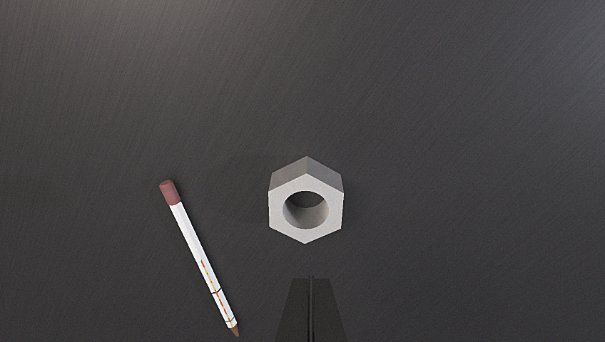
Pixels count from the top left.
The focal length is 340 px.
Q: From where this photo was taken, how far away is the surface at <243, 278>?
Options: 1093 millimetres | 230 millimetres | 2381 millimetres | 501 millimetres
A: 230 millimetres
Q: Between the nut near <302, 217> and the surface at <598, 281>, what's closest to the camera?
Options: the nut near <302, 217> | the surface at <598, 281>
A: the nut near <302, 217>
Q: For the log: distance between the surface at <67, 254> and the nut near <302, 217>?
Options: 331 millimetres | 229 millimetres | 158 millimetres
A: 158 millimetres
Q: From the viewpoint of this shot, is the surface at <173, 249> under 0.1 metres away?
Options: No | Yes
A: No
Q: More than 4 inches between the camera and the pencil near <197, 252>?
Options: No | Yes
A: Yes
